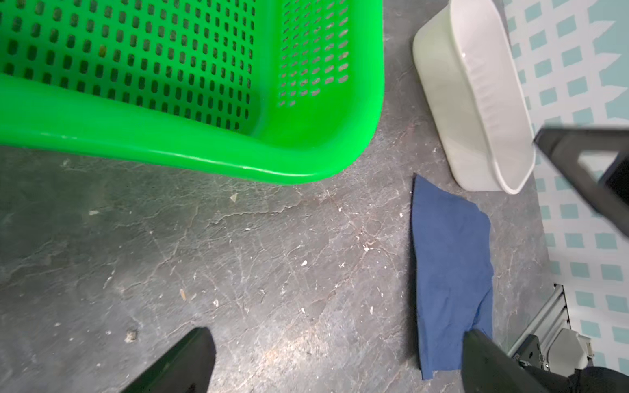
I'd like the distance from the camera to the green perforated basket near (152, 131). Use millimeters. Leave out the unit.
94
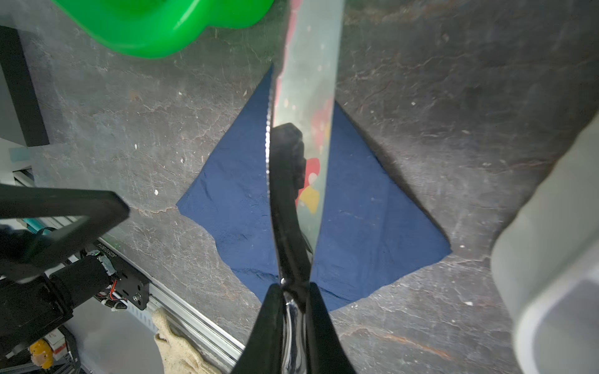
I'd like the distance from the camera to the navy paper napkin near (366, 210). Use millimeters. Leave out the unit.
170
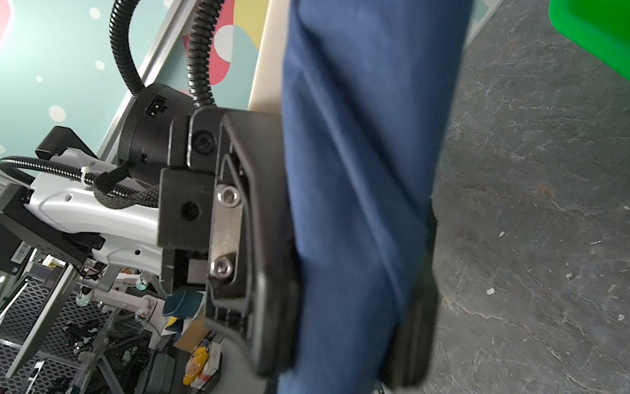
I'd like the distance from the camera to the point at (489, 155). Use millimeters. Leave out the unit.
444
